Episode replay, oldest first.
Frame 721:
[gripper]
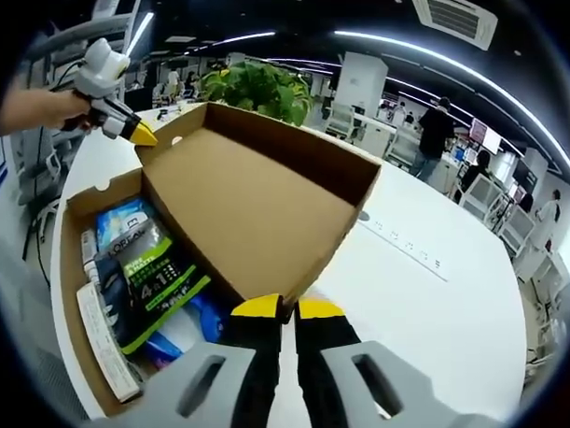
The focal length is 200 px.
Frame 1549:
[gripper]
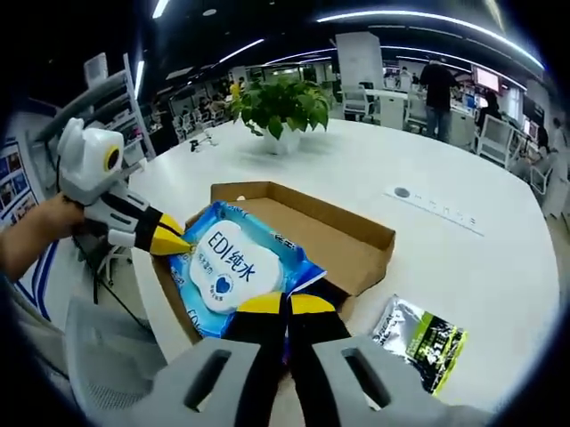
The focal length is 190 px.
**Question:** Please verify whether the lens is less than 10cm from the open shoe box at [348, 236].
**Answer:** nope

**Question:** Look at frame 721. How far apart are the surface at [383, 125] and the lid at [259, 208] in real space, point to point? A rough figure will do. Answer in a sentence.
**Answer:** The vector from the surface at [383, 125] to the lid at [259, 208] has a length of 322cm.

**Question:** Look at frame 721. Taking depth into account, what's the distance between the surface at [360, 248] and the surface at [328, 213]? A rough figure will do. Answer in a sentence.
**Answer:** The actual distance between the surface at [360, 248] and the surface at [328, 213] is close to 19cm.

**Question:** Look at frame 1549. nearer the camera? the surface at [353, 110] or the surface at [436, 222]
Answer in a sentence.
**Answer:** Depth-wise, of the surface at [353, 110] and the surface at [436, 222], the nearer is the surface at [436, 222].

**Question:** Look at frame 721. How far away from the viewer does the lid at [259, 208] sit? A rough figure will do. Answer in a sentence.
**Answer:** The distance from the camera to the lid at [259, 208] is 19cm.

